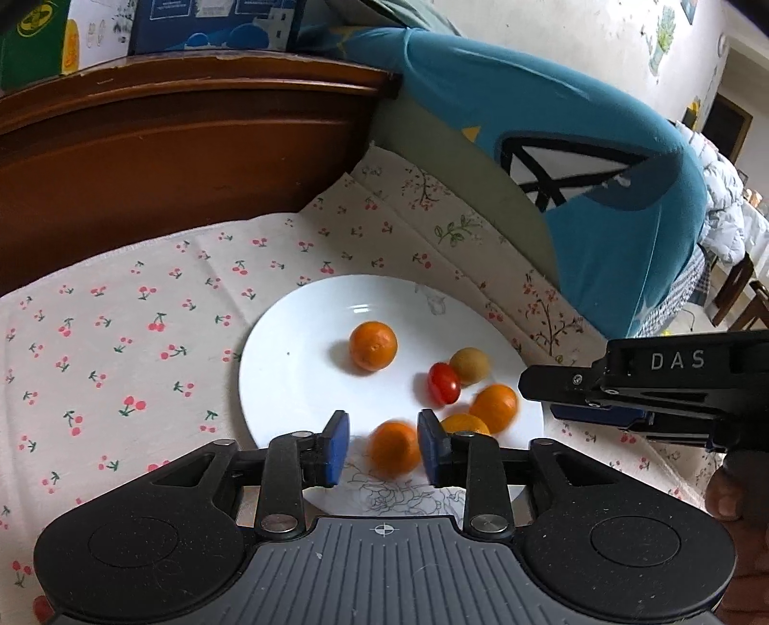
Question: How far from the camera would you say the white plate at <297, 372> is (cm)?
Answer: approximately 21.7 centimeters

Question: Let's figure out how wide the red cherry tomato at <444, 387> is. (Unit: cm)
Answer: approximately 2.1 centimeters

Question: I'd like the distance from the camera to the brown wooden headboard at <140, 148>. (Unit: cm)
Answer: approximately 21.5 centimeters

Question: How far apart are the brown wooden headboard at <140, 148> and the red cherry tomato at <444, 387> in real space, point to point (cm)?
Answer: approximately 30.3 centimeters

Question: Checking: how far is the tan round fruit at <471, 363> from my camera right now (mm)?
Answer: approximately 234 millimeters

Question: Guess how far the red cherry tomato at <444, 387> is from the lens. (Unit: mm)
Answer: approximately 223 millimeters

